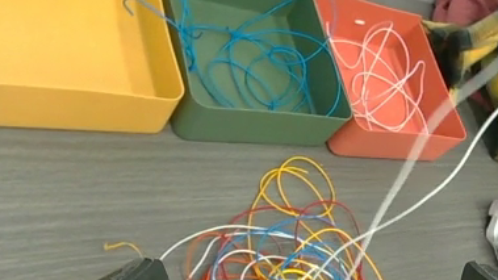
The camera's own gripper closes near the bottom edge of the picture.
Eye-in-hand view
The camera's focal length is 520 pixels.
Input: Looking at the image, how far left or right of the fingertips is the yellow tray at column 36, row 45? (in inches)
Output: 9.8 inches to the left, more or less.
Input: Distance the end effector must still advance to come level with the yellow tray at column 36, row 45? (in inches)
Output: Still 12.8 inches.
